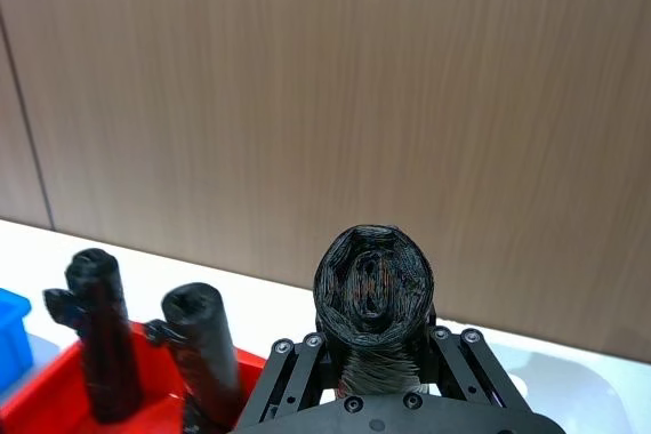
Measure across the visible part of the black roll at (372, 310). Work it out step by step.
Actual size ≈ 3.2 cm
Opposite edges: (316, 310), (428, 310)
Size in pixels = 428 − 316 = 112 px
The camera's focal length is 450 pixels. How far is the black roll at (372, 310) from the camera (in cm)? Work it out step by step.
Depth = focal length × actual size ÷ size in pixels = 450 × 3.2 ÷ 112 = 12.9 cm
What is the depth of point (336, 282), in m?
0.134
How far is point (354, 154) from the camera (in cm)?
49.1
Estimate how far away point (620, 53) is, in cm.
39.5
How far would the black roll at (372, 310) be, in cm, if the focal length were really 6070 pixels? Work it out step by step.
Depth = focal length × actual size ÷ size in pixels = 6070 × 3.2 ÷ 112 = 173.4 cm
